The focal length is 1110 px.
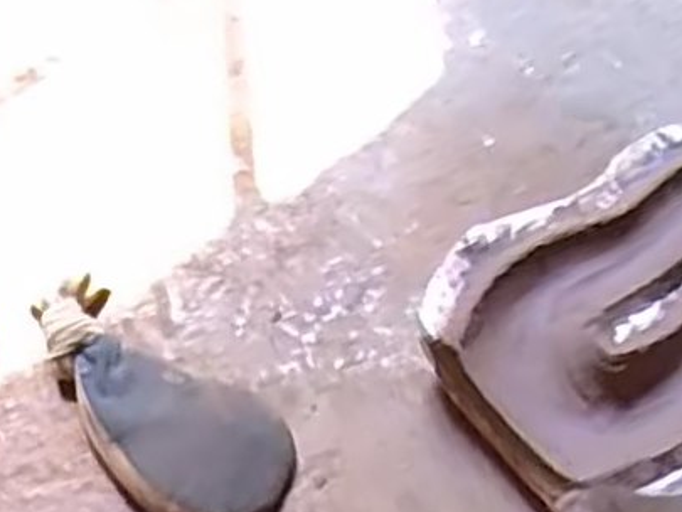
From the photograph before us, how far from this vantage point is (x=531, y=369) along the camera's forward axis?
28.83 inches

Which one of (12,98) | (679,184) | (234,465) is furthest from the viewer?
(12,98)

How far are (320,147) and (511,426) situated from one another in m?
0.28

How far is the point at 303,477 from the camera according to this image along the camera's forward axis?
75.8 centimetres

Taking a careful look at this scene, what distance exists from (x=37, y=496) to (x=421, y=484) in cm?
26.2

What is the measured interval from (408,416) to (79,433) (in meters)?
0.23

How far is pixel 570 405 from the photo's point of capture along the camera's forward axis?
2.394 ft

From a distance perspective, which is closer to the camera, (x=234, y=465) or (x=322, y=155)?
(x=234, y=465)

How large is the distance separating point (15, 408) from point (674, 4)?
1.997ft

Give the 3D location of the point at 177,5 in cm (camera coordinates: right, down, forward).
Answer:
(-13.7, -20.9, 92.9)

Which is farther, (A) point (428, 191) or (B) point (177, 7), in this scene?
(B) point (177, 7)

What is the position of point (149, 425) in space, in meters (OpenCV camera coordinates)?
(-0.128, 0.113, 0.739)

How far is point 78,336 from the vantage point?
764 mm

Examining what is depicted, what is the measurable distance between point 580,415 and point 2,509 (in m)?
0.39

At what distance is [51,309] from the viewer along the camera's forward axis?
76.8cm

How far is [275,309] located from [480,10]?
0.31 m

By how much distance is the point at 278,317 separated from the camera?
2.644 ft

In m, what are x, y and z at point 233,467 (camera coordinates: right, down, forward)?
(-0.070, 0.138, 0.721)

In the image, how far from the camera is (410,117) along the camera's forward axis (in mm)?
873

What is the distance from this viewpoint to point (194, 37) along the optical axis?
91.0 cm

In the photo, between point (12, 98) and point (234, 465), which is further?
point (12, 98)

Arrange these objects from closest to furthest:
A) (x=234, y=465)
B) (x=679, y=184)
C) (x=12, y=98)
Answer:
(x=234, y=465) → (x=679, y=184) → (x=12, y=98)

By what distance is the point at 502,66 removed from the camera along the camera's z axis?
897 mm
